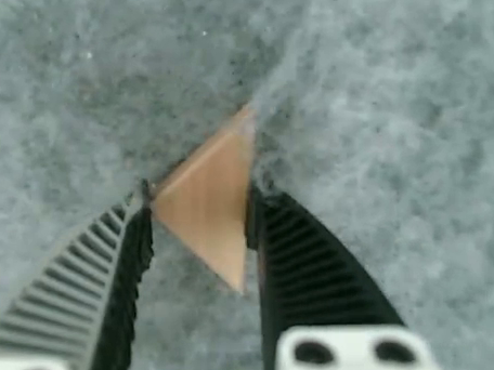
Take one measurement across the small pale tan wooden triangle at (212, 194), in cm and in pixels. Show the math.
Physical size: about 2.2 cm
Endpoints: (154, 190), (247, 197)
Apparent size = sqrt((247 - 154)^2 + (197 - 190)^2) = 93 px
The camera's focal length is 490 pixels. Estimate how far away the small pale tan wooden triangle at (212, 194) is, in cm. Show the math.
Distance = focal length * physical size / apparent size = 490 * 2.2 / 93 = 11.6 cm
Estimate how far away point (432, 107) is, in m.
0.118
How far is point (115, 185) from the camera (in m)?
0.123
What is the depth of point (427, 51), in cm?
11.5
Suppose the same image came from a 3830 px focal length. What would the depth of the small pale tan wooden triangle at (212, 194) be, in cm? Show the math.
Distance = focal length * physical size / apparent size = 3830 * 2.2 / 93 = 90.6 cm
